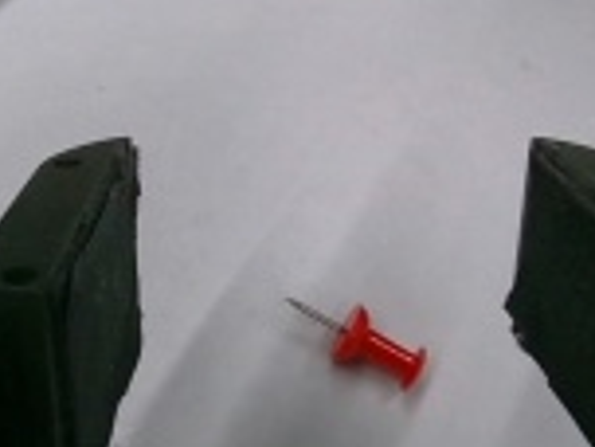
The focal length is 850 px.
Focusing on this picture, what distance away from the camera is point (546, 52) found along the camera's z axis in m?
0.175

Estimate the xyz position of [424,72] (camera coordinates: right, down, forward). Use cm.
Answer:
(2.5, -2.9, 16.5)

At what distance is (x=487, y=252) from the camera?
148 mm

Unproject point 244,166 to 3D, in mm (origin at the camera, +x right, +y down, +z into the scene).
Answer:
(-9, -10, 146)

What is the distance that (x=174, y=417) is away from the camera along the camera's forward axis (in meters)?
0.122

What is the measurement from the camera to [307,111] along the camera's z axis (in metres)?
0.155

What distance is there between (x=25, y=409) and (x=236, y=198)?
0.077 m

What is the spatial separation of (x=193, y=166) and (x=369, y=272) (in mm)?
34

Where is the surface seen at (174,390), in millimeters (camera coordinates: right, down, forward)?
(-18, 24, 125)

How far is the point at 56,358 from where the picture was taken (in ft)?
0.223

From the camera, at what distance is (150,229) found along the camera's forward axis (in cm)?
13.6

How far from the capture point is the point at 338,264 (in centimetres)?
14.1

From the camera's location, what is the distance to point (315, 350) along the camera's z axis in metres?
0.132

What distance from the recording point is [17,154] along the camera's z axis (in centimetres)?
13.7
